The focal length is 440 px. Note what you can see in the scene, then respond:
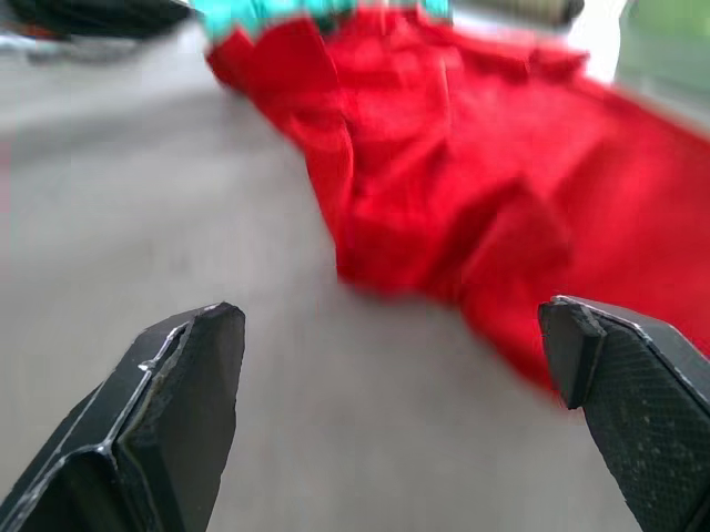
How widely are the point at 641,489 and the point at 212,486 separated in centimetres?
7.1

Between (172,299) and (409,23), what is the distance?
35.5cm

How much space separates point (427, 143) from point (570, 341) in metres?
0.197

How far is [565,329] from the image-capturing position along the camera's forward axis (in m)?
0.089

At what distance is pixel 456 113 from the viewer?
306mm

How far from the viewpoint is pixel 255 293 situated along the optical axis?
0.206 meters

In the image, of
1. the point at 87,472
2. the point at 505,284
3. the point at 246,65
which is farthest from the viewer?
the point at 246,65

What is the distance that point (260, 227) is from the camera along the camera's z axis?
9.46 inches

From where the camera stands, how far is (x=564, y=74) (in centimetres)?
35.7

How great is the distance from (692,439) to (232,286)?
0.605ft

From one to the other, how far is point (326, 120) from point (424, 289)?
15.0 cm

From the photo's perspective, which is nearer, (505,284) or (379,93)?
(505,284)

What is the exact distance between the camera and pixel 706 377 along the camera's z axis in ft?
0.203

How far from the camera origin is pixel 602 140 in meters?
0.279

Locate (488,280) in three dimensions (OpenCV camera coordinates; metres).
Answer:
(0.055, 0.007, 0.180)

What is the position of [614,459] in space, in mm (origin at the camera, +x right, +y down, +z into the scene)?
(46, 35, 77)

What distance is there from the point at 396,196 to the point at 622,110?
0.214 metres

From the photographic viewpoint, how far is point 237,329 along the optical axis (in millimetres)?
97

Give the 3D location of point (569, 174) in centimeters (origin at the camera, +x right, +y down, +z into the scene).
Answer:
(12.3, -5.1, 24.7)

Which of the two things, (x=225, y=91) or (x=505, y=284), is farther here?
(x=225, y=91)

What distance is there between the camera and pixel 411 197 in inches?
8.85

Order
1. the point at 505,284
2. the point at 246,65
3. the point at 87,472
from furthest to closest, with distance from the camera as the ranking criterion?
the point at 246,65 → the point at 505,284 → the point at 87,472
